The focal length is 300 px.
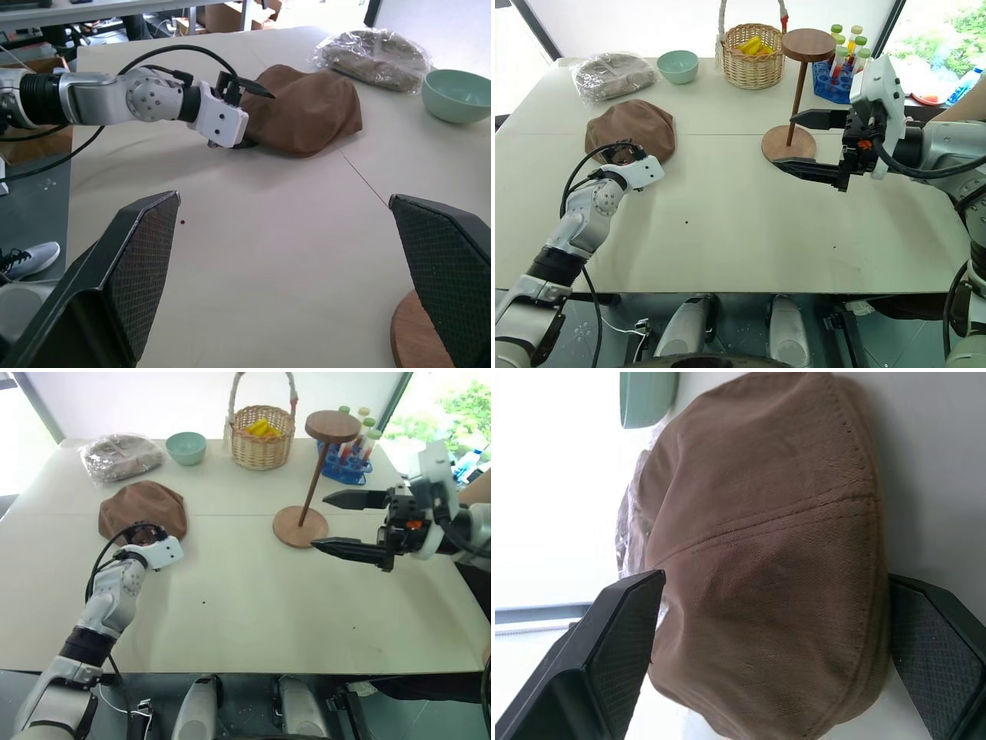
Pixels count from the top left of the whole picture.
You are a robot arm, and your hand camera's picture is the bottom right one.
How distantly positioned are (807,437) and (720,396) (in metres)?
0.078

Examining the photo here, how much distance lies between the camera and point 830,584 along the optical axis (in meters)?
0.085

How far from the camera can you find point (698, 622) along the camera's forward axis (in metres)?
0.117

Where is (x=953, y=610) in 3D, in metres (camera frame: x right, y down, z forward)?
(0.048, 0.012, 0.068)

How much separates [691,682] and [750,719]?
0.030m

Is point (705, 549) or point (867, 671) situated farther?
point (705, 549)

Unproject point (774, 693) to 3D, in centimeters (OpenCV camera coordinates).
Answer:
(1.1, 4.5, 10.1)

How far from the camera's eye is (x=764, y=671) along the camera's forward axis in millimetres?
103

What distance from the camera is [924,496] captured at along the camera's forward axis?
0.284 feet

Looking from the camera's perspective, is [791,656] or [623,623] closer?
[623,623]

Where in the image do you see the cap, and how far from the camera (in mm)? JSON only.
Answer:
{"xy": [771, 525], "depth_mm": 98}

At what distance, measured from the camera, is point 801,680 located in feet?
0.307

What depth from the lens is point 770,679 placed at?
0.332 feet

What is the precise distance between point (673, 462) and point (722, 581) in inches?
3.99

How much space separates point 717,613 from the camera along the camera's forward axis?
11.2 centimetres

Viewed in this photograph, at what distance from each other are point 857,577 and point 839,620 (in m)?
0.013

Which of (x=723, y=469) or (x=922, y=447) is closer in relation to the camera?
(x=922, y=447)

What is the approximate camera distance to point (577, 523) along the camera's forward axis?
754 millimetres
